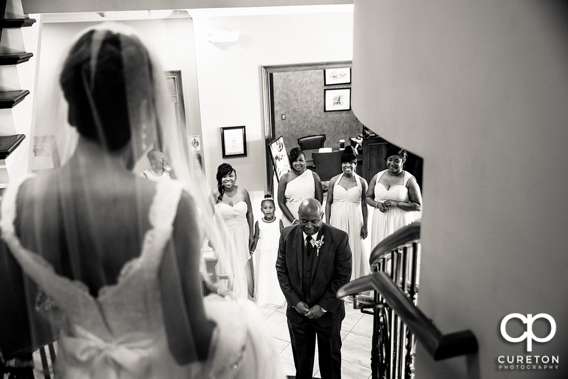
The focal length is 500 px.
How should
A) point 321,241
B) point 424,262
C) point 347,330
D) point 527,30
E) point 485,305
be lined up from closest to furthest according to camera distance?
point 527,30, point 485,305, point 424,262, point 321,241, point 347,330

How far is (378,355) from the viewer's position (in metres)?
2.56

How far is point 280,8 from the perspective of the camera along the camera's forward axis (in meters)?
6.29

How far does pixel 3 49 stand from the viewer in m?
2.67

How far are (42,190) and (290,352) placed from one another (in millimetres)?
3925

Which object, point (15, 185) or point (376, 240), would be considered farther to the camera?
point (376, 240)

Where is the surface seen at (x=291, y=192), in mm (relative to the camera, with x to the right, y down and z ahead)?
(91, 40, 5883)

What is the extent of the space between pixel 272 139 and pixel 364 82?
4934mm

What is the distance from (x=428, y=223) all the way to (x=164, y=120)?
36.9 inches

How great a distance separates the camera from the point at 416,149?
1689mm

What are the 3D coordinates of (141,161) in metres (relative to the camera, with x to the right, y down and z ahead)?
(-0.40, -0.08, 1.38)

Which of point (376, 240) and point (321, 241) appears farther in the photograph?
point (376, 240)

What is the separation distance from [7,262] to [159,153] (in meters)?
0.49

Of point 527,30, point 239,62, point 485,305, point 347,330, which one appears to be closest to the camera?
point 527,30

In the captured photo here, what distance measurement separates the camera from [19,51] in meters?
2.73

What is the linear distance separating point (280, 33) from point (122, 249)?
5949 mm

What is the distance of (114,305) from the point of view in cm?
128

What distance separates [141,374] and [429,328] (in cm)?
85

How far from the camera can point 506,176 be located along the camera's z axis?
1.29m

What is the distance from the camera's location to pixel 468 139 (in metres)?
1.41

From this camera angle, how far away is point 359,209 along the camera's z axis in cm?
582

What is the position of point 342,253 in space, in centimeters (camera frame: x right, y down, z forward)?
(45, 50, 383)

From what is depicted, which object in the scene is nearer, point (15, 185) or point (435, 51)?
point (15, 185)
